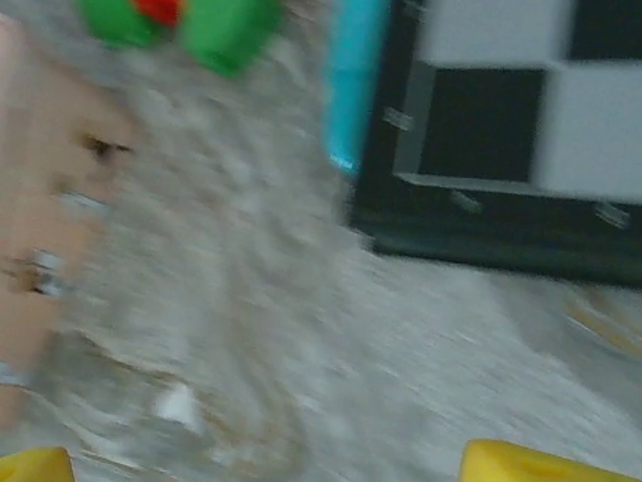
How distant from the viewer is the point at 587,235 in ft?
0.571

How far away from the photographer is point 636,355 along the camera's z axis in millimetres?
200

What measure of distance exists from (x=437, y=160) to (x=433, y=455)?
4.06 inches

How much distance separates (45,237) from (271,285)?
10.2 centimetres

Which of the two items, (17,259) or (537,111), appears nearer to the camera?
(537,111)

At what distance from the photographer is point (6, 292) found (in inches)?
9.24

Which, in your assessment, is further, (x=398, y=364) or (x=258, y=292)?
(x=258, y=292)

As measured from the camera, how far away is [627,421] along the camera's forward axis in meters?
0.196

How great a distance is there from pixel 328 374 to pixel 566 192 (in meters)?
0.107

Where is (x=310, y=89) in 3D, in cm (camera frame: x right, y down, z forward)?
(-0.5, -6.7, 25.8)

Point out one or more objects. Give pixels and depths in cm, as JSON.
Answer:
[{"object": "checkerboard", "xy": [618, 72], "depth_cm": 18.2}]

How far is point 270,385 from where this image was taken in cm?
23.3

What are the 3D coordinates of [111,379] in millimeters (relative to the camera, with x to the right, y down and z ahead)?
(-95, 63, 254)

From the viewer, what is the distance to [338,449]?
219mm

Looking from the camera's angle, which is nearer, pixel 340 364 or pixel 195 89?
pixel 340 364

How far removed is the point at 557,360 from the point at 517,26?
0.111m

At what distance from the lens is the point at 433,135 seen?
7.64 inches

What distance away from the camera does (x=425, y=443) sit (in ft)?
0.693
